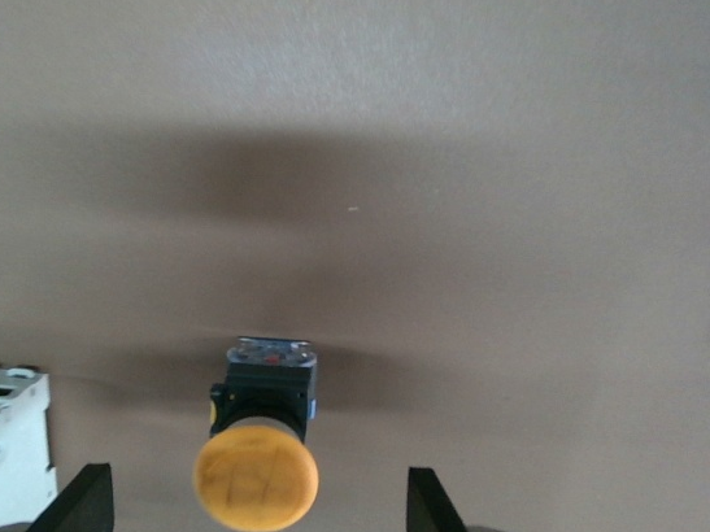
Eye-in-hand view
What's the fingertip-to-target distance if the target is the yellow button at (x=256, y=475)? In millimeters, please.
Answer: 13
